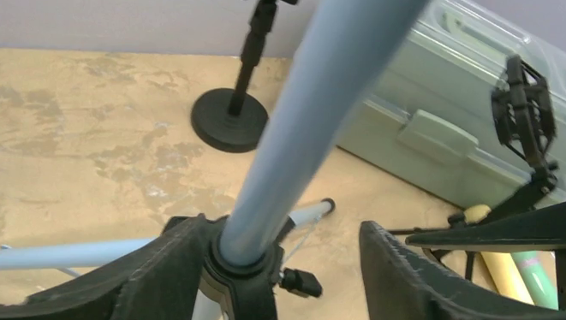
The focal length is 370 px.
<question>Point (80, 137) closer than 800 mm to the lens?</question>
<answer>Yes</answer>
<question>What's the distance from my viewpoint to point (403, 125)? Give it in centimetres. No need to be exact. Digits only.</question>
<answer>47</answer>
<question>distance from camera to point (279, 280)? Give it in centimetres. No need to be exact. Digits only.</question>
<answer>17</answer>
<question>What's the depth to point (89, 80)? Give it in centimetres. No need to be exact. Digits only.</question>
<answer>49</answer>
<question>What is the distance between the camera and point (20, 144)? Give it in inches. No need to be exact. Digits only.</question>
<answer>16</answer>
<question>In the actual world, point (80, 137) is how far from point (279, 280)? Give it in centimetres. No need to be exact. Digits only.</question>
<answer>37</answer>
